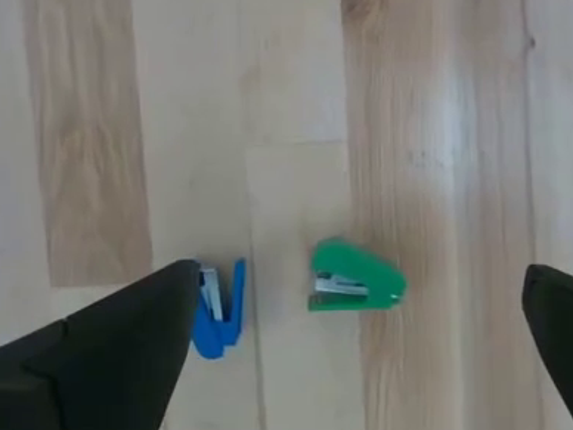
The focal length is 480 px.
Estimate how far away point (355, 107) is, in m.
0.201
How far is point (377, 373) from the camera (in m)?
0.209
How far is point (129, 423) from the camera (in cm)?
7.6
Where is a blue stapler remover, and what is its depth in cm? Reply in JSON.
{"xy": [219, 312], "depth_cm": 19.4}
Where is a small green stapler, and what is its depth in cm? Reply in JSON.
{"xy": [353, 277], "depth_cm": 19.1}
